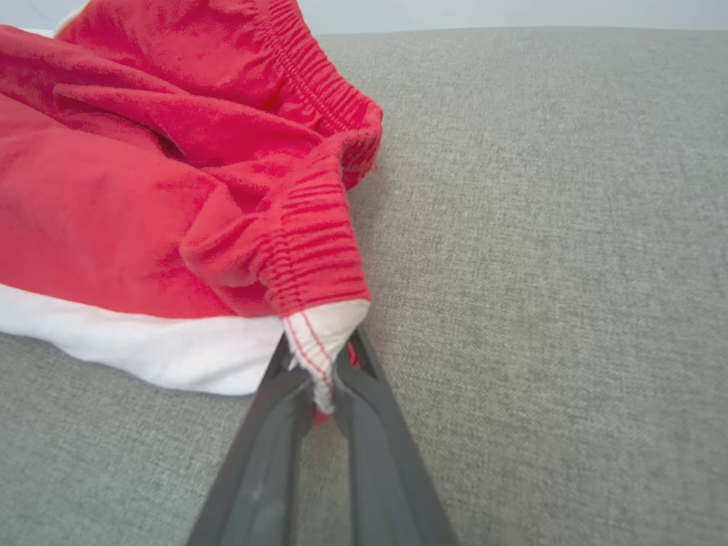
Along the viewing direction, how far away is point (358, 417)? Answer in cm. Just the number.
7.1
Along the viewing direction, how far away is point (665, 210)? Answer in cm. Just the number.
14.0
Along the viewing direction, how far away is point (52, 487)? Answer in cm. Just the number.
10.1
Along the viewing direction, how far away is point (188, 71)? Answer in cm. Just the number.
17.2
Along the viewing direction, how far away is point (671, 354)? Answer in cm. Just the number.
10.6
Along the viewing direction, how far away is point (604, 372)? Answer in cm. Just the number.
10.5
